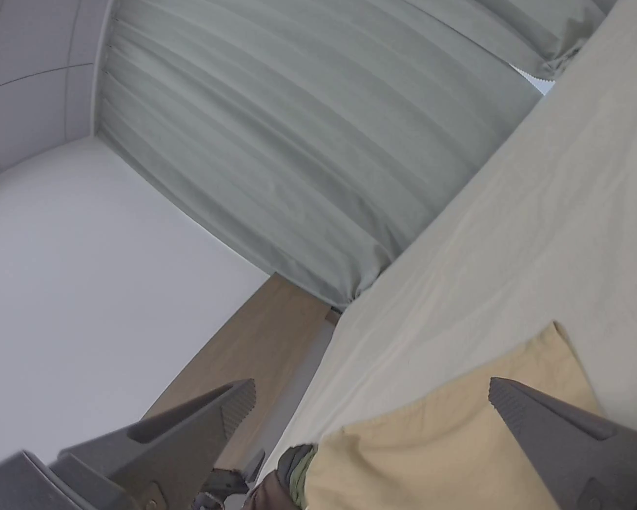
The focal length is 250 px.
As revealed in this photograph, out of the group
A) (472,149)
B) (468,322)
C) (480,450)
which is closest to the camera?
(480,450)

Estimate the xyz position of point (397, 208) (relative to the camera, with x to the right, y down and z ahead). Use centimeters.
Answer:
(33.6, -20.3, 104.4)

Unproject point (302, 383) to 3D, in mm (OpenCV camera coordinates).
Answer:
(-89, 597, 1127)

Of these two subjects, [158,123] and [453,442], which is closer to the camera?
[453,442]

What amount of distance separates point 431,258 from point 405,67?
0.688 metres

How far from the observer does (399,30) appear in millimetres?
677

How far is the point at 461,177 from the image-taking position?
2.818 feet

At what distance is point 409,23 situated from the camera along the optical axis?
649 millimetres

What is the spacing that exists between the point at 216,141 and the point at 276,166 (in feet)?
1.265

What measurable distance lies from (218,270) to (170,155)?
76.8 centimetres

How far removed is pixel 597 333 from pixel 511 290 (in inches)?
6.12

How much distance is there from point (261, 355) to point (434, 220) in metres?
0.979

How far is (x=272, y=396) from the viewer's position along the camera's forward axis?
1031mm

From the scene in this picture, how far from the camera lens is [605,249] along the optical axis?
153mm

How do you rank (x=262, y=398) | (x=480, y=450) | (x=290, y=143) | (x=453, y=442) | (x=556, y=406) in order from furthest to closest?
(x=290, y=143), (x=262, y=398), (x=453, y=442), (x=480, y=450), (x=556, y=406)

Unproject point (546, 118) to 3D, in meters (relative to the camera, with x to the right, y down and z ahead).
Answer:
(0.581, -0.369, 0.442)

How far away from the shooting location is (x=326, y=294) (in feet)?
4.774

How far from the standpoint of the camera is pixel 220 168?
1328 mm

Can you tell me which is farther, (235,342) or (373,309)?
(235,342)

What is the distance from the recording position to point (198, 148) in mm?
1325

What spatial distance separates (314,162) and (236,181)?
0.472 metres

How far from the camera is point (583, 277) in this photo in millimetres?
169

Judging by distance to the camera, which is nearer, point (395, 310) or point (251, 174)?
point (395, 310)
